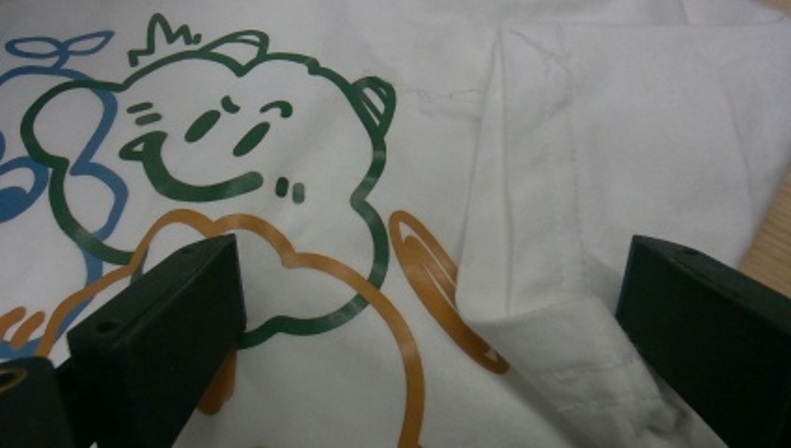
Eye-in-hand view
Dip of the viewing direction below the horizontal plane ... 63°
